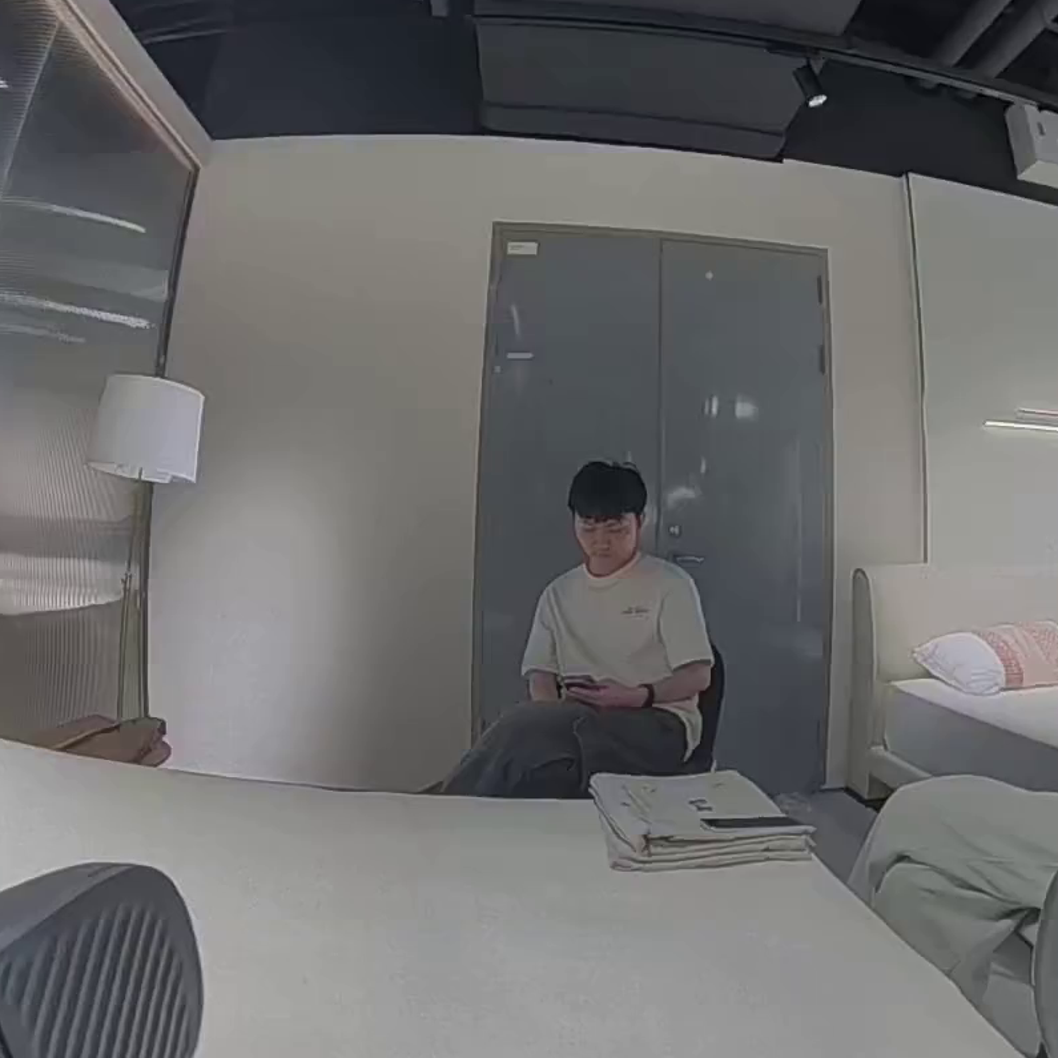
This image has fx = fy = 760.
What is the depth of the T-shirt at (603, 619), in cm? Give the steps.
Actual size ≈ 44.9 cm
Edge pixels: (534, 619), (703, 619)
Apparent size = 703 − 534 = 169 px
Depth = focal length × actual size / apparent size = 760 × 44.9 / 169 = 201.9 cm
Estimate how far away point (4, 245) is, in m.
1.634
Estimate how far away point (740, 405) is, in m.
3.055
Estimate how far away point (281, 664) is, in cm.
269.9
